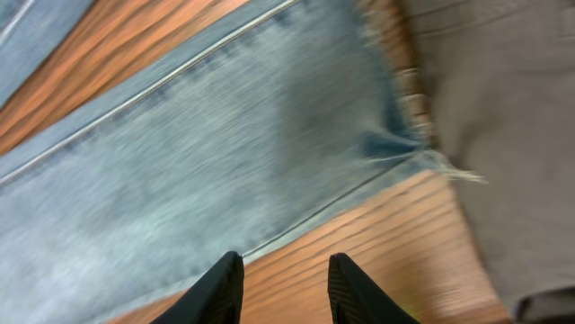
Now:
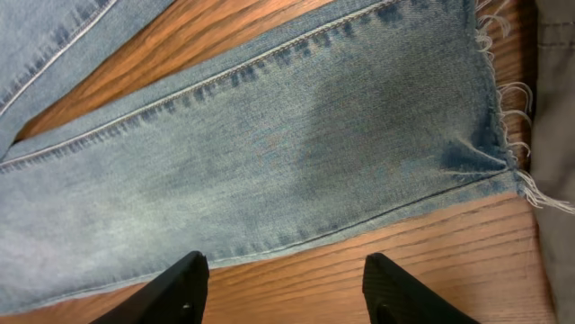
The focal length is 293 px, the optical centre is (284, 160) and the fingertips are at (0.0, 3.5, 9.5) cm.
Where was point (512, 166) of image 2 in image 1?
[426, 145]
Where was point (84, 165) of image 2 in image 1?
[12, 210]
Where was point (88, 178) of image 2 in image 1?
[19, 224]
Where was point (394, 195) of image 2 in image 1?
[327, 190]
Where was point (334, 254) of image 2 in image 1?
[289, 256]
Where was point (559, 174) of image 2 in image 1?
[459, 147]
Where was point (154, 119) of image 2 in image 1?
[79, 150]
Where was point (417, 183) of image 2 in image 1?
[345, 175]
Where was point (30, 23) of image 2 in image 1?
out of view
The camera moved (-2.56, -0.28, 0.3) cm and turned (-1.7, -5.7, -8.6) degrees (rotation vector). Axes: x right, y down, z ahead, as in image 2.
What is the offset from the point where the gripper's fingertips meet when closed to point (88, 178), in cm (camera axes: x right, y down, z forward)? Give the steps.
Match in image 1: (19, 224)
Lens distortion: small
With the camera's turn undone = (19, 224) rotated by (1.7, 5.7, 8.6) degrees = (63, 175)
Shift in x = 63 - 88 = -25 px
Pixels from centre = 63 - 284 = -221 px
Depth = (focal length × move right - pixels from centre × move ahead) / shift = (293 × (-2.56) - (-221) × 0.3) / (-25) = (-750.08 - (-66.3)) / (-25) = -683.78 / (-25) = 27.4 cm
Right of the camera ≈ -18.6 cm
Down from the camera ≈ 1.7 cm
From the fingertips = (right, down, depth) - fingertips = (-18.6, 1.7, 27.4) - (0.0, 3.5, 9.5) = (-18.6, -1.8, 17.9) cm
Would closing now pinch that exact spot? no
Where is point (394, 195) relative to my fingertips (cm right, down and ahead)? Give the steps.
Match in image 1: (327, 190)
Lens distortion: small
With the camera's turn undone = (327, 190) rotated by (1.7, 5.7, 8.6) degrees = (353, 190)
Shift in x = 353 - 394 = -41 px
Pixels from centre = 353 - 284 = 69 px
Depth = (focal length × move right - pixels from centre × move ahead) / shift = (293 × (-2.56) - 69 × 0.3) / (-41) = (-750.08 - 20.7) / (-41) = -770.78 / (-41) = 18.8 cm
Right of the camera = (x - centre x) × depth / focal length = (394 - 284) × 18.8 / 293 = 7.1 cm
Down from the camera = (y - centre y) × depth / focal length = (195 - 160) × 18.8 / 293 = 2.2 cm
From the fingertips = (right, down, depth) - fingertips = (7.1, 2.2, 18.8) - (0.0, 3.5, 9.5) = (7.1, -1.3, 9.3) cm
Would closing now pinch that exact spot? no
